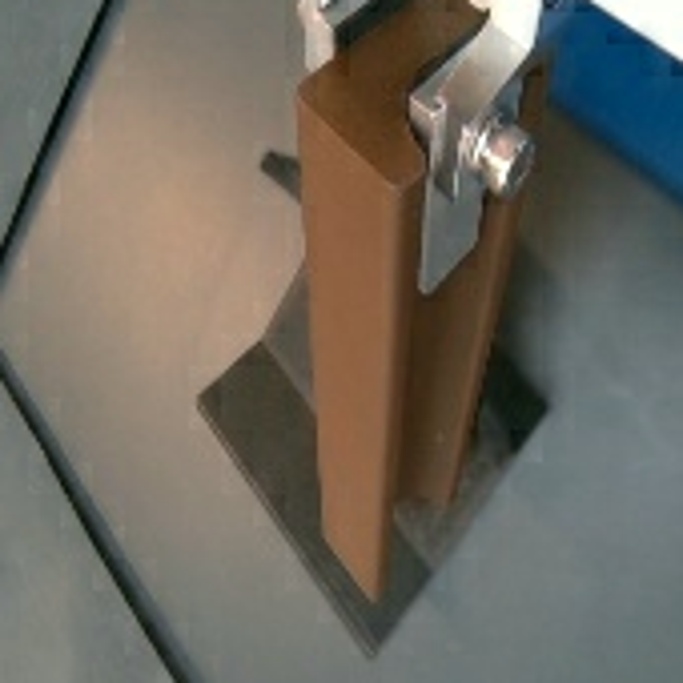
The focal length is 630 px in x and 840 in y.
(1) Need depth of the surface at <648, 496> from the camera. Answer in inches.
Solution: About 9.7 inches from the camera.
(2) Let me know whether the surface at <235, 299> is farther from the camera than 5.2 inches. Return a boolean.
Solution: True
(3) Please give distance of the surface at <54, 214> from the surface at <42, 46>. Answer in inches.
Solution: Close to 2.9 inches.
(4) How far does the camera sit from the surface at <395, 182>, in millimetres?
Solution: It's about 117 millimetres away.
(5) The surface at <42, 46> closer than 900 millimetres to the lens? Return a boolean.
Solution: True
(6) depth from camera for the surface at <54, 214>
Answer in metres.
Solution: It's roughly 0.387 metres from the lens.
